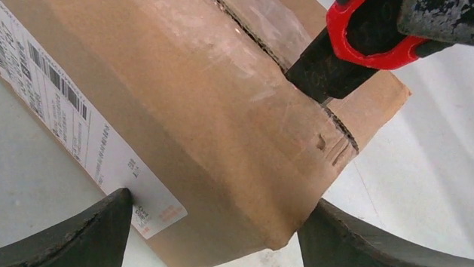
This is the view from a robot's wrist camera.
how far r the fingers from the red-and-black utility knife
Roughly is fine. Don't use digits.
One hundred millimetres
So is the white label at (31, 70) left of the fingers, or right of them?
Left
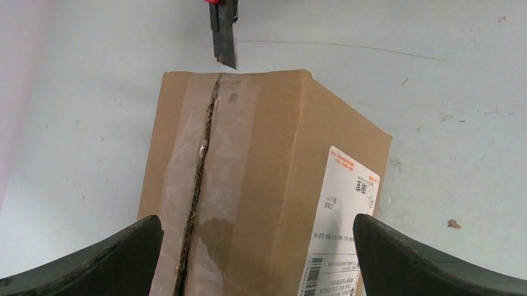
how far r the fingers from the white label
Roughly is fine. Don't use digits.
Fifty-three millimetres
